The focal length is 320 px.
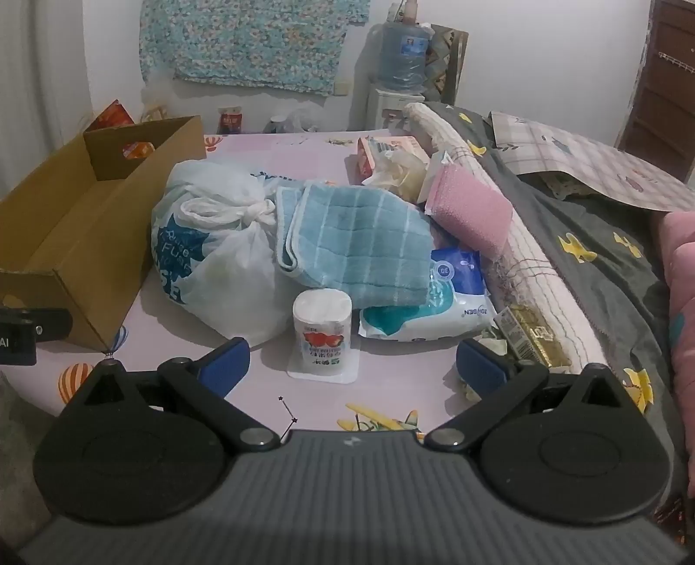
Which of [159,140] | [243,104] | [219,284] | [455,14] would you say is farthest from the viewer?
[243,104]

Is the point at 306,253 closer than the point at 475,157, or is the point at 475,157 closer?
the point at 306,253

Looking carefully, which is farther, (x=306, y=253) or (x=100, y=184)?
(x=100, y=184)

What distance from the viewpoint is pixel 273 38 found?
1.460m

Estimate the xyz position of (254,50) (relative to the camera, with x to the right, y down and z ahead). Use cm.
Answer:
(-56.3, -123.2, 149.2)

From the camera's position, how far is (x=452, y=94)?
1621 mm

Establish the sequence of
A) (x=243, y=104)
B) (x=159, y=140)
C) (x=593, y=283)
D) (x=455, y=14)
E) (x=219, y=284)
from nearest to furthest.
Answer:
(x=219, y=284) < (x=593, y=283) < (x=159, y=140) < (x=455, y=14) < (x=243, y=104)

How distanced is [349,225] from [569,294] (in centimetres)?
25.4

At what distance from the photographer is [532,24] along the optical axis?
135.4cm

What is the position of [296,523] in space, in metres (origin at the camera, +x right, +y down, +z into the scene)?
(-0.008, 0.035, 0.033)

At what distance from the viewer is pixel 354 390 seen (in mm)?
261

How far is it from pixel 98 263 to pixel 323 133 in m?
0.576

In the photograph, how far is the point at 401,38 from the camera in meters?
1.346

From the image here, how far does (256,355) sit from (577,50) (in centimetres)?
250.1

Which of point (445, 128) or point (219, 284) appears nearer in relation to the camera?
point (219, 284)

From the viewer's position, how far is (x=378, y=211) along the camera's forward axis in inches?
12.46

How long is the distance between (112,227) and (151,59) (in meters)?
1.937

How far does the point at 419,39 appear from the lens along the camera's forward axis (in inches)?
53.13

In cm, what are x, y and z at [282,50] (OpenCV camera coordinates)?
(-40.0, -122.3, 151.8)

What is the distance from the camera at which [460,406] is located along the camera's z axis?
251mm

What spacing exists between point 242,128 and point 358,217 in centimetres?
185.0

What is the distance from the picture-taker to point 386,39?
1415 millimetres

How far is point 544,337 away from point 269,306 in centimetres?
24.2
